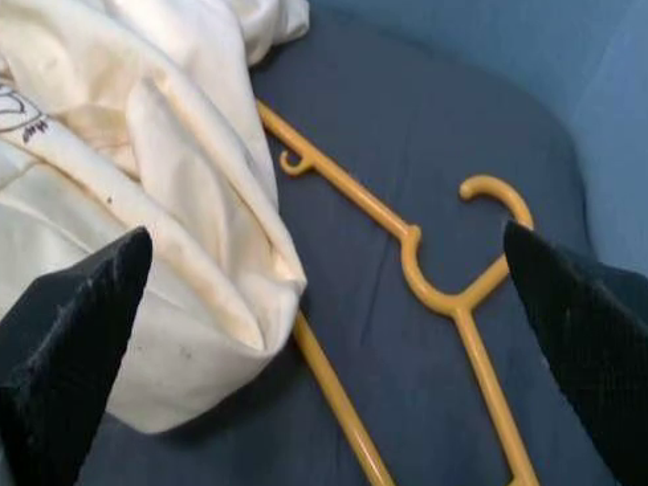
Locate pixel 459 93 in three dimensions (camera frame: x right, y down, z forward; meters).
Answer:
(0.136, -0.114, 0.446)

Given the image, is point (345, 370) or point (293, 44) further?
point (293, 44)

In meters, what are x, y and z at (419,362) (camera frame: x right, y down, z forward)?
(0.060, 0.057, 0.280)

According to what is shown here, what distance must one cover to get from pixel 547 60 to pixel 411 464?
14.45 inches

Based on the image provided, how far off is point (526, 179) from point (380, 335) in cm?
20.4

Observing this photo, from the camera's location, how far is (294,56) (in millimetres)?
414

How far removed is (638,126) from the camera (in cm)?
36.0

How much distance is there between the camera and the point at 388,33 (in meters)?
0.481

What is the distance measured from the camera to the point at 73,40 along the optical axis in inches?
10.19

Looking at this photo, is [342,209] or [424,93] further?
[424,93]

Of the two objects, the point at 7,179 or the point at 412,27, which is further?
the point at 412,27

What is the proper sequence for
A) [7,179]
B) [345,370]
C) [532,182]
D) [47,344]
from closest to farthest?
1. [47,344]
2. [7,179]
3. [345,370]
4. [532,182]

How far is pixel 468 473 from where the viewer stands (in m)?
0.253

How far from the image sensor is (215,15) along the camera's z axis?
0.333 m

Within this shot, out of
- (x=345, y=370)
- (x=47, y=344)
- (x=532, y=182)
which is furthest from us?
(x=532, y=182)

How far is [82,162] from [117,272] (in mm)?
135

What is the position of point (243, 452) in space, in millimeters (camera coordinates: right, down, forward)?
(-45, 87, 235)

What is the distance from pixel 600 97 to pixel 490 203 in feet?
0.514

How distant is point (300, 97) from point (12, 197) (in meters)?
0.248

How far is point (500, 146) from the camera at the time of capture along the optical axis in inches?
16.33

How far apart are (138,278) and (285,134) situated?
0.243m

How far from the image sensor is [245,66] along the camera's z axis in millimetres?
324

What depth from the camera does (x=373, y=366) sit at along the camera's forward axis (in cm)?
27.3
